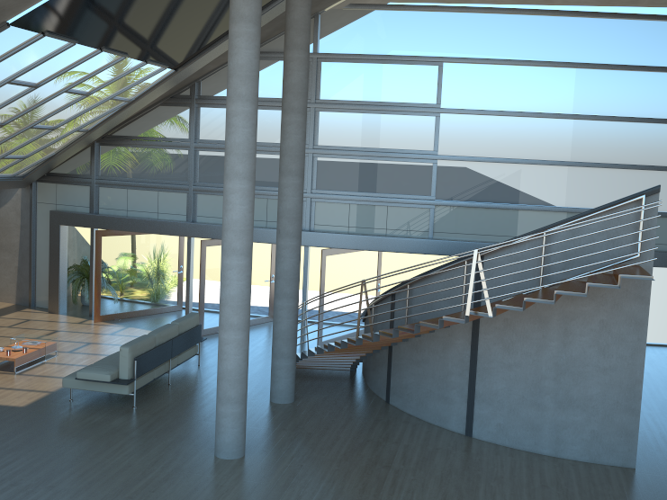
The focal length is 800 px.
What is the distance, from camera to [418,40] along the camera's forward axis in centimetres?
1519

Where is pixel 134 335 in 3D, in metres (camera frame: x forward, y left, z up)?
(16.13, 3.98, -1.72)

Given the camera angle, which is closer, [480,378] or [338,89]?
[480,378]

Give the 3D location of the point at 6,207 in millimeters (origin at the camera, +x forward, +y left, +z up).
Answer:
(18517, 7493, 985)

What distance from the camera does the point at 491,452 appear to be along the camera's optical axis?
34.6ft

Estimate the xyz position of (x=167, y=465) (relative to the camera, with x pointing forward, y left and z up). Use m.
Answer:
(9.72, 1.99, -2.59)

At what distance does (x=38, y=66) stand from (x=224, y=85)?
4.90m

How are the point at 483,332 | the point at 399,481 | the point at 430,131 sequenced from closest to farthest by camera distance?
the point at 399,481, the point at 483,332, the point at 430,131

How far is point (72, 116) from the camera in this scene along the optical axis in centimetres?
1482

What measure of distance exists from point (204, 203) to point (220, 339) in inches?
280

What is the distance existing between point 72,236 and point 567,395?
44.8 feet

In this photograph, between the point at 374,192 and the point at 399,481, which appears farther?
the point at 374,192

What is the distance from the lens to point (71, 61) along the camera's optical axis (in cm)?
1212

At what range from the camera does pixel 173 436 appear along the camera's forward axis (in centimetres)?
1067

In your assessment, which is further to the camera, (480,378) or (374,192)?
(374,192)

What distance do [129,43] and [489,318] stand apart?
692 cm

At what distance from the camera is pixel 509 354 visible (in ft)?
35.0

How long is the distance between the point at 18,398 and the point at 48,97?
488 cm

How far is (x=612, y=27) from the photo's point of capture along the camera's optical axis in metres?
14.9

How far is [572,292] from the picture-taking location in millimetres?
9053

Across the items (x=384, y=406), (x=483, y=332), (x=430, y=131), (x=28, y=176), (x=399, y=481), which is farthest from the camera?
(x=28, y=176)

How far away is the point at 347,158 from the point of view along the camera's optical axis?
51.4 feet

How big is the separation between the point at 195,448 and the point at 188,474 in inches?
32.6
